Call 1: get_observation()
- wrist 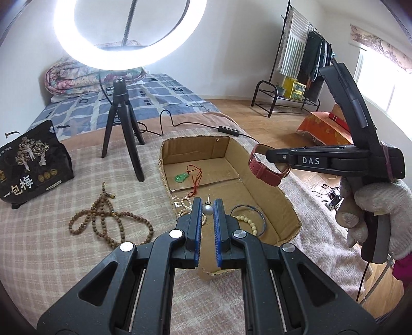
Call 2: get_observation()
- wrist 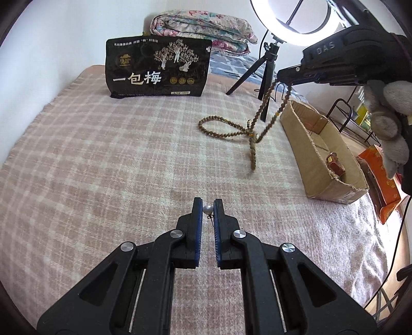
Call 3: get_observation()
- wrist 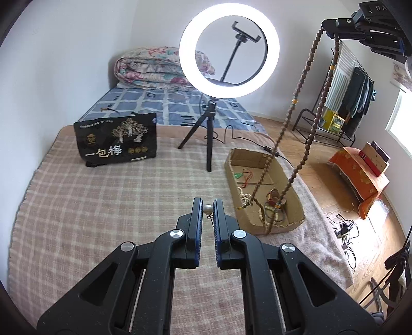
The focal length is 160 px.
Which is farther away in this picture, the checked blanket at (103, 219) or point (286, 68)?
point (286, 68)
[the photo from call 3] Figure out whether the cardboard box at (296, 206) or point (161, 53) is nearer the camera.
cardboard box at (296, 206)
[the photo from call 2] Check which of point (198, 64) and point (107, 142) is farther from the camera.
point (198, 64)
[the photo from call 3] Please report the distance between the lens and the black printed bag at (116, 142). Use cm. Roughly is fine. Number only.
39
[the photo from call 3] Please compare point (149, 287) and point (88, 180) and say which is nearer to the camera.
point (149, 287)
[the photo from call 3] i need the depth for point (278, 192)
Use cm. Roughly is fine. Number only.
45
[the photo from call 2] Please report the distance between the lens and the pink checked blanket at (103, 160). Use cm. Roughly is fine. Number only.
20
